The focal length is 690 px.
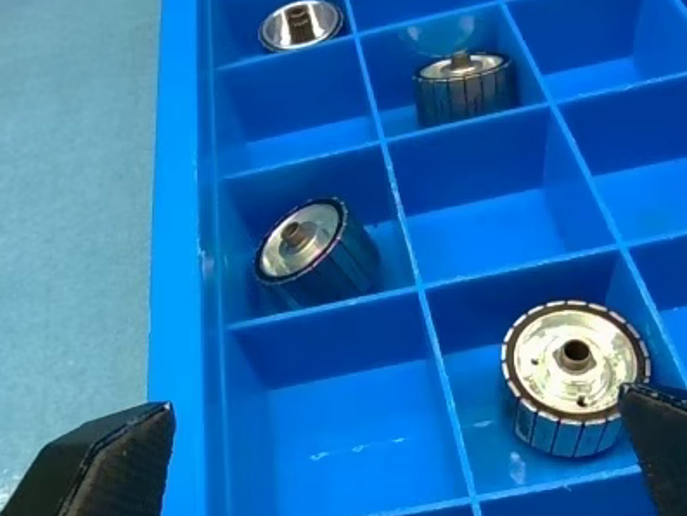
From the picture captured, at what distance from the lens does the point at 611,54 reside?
264mm

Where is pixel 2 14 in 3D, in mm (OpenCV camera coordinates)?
(-191, -136, 387)

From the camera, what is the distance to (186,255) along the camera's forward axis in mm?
170

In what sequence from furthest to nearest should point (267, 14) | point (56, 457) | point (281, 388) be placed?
point (267, 14), point (281, 388), point (56, 457)

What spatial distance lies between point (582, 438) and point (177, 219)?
0.116 metres

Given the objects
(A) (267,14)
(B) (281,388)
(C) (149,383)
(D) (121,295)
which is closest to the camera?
(C) (149,383)

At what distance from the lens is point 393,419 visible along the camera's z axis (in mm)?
190

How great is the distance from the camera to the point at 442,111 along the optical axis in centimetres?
23.8

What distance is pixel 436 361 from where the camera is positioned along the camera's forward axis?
0.169 meters

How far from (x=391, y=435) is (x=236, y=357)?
49 millimetres

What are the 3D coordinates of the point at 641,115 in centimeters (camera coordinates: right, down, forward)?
(9.2, -4.4, 21.6)

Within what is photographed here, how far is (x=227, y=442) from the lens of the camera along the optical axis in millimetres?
152

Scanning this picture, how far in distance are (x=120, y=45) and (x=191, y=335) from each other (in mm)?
241

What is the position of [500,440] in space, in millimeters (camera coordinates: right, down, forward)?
(42, 50, 180)

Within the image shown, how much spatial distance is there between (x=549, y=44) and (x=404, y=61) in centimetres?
5.4

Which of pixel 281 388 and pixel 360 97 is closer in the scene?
pixel 281 388

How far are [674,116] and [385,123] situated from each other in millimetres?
99

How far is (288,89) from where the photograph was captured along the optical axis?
0.255 m

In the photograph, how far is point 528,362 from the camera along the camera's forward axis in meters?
0.168

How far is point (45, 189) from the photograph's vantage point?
289 mm

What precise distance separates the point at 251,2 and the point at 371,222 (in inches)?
4.58

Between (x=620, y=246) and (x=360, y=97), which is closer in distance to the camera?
(x=620, y=246)

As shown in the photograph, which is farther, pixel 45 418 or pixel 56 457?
pixel 45 418
